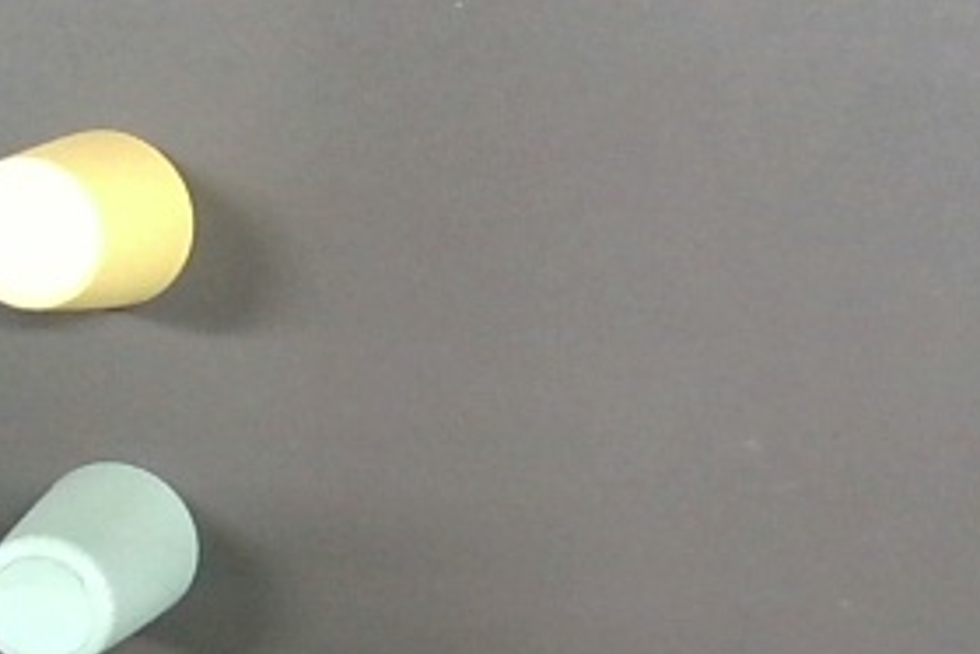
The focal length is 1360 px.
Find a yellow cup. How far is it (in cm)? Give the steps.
Location: (71, 222)
Opposite edges: (59, 143), (86, 308)
Span in pixels = sqrt((86 - 59)^2 + (308 - 143)^2) = 167 px
Physical span ≈ 6.3 cm
Distance = focal length * physical span / span in pixels = 1360 * 6.3 / 167 = 51.3 cm
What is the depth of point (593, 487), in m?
0.607
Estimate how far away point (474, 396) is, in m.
0.598
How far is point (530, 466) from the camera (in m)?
0.605
